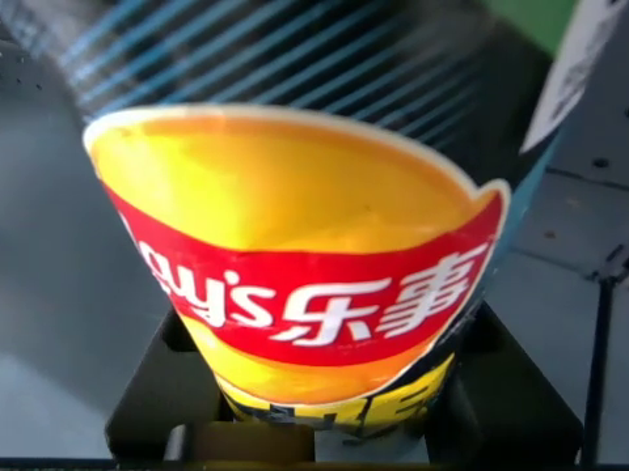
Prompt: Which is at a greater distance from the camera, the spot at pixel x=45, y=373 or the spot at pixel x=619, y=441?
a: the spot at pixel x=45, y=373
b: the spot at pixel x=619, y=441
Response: a

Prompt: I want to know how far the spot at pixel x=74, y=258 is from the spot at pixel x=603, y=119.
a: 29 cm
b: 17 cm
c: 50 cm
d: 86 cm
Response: a

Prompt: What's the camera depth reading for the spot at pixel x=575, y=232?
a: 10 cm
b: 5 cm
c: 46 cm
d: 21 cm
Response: d

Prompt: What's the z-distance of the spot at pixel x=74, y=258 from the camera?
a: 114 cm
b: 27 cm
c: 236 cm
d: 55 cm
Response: b

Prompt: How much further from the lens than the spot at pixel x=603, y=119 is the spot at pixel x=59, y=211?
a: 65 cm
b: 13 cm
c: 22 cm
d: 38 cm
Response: b

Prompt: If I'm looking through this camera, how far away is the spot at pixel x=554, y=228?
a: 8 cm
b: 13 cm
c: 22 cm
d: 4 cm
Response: c

